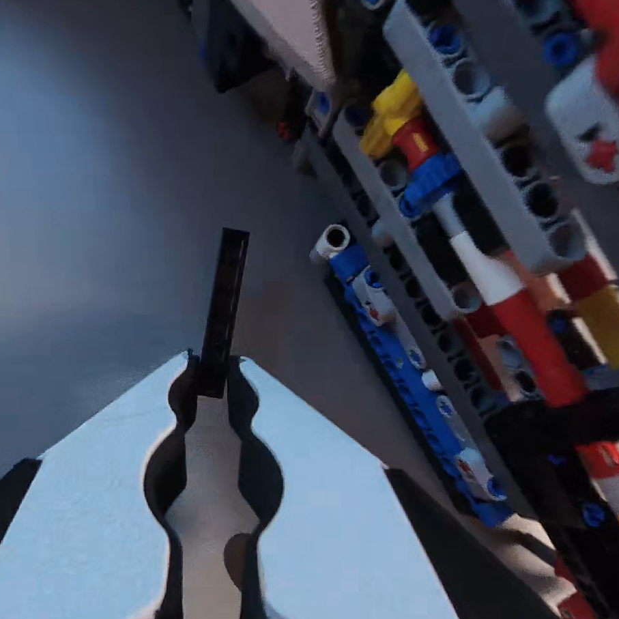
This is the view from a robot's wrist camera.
<question>Hey, which is nearer the camera, the point at [567, 33] or the point at [440, 251]? Answer in a sentence.</question>
<answer>The point at [567, 33] is closer.</answer>
<question>What is the distance between the camera and the point at [194, 330] (centimeters)? Answer in a sentence.</question>
<answer>The point at [194, 330] sits about 17.6 cm away.</answer>
<question>Checking: how far is the point at [318, 393] from the point at [440, 251] (centimeters)? Answer in a sentence.</question>
<answer>They're about 6.6 cm apart.</answer>
<question>Depth to the point at [497, 408], please. Measure in centimeters. Tell me briefly.</question>
<answer>13.8 cm, roughly.</answer>
